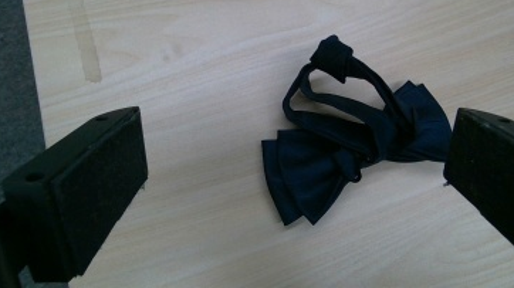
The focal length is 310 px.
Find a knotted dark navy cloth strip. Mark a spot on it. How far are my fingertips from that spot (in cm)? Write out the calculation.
Where the fingertips would meet: at (301, 123), depth: about 11.2 cm
Knotted dark navy cloth strip: at (317, 156), depth: about 17.7 cm
Forward = object depth - fingertip depth = 17.7 - 11.2 = 6.5 cm
Right of the fingertips: about 1.5 cm
Down from the fingertips: about 2.0 cm
Total distance = sqrt(forward^2 + right^2 + down^2) = sqrt(6.5^2 + 1.5^2 + 2.0^2) = 7.0 cm
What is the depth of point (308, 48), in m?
0.201
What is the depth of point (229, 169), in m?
0.178
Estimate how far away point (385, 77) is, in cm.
20.1
